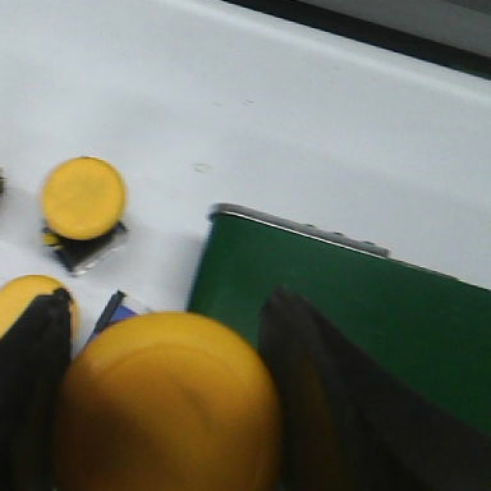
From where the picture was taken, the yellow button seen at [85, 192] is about 10.8 inches away.
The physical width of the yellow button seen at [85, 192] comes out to 1.4 inches.
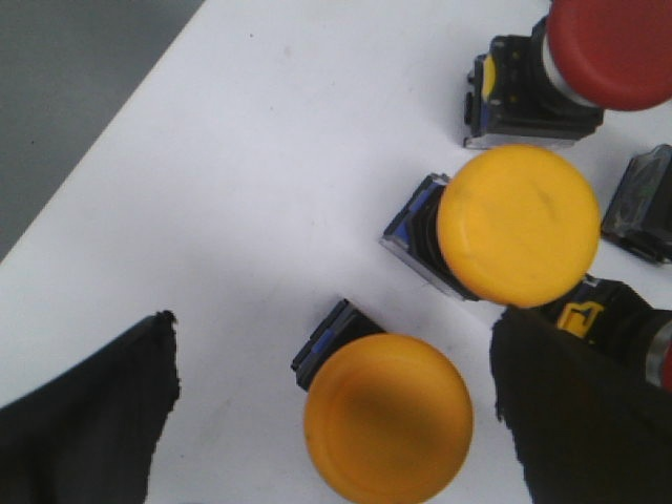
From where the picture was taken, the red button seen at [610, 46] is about 4.8 inches away.
